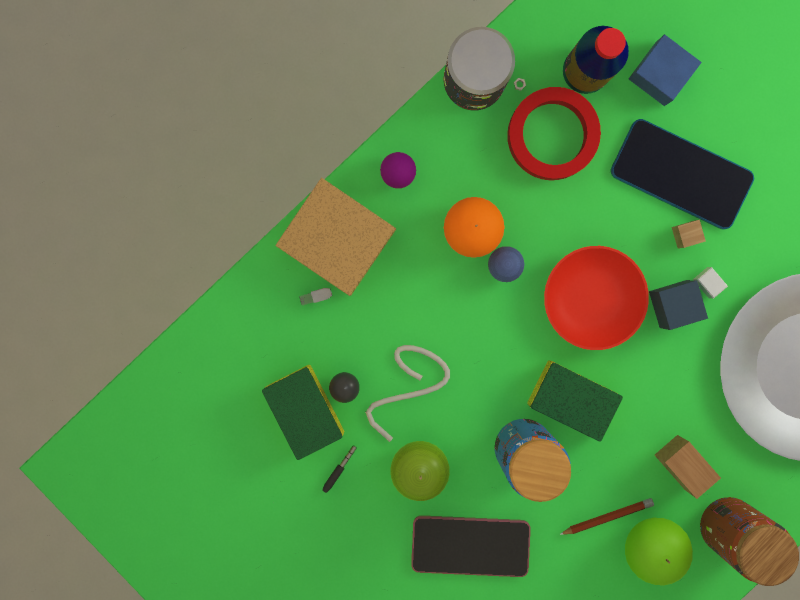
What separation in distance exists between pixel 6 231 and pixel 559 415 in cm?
144.9

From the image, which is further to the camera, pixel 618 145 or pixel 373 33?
pixel 373 33

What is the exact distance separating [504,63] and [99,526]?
72.8 cm

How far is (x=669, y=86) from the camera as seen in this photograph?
113.1cm

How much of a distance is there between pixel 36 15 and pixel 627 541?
167.9 cm

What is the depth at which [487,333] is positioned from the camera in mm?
1178

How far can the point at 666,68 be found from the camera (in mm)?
1131

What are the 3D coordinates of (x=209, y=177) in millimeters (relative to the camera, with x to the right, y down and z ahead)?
(-412, -265, 2106)

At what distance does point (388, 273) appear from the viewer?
1176 millimetres

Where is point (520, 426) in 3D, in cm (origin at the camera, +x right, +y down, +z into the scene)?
(13.9, 14.6, 112.3)

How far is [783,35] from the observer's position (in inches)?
46.01

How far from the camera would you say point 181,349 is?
3.867 feet

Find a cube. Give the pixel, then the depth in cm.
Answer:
(678, 304), 113.0 cm

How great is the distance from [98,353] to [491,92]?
1.339 metres

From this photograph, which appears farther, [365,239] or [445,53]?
[445,53]

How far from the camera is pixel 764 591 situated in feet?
6.978

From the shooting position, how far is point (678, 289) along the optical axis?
1.130 meters
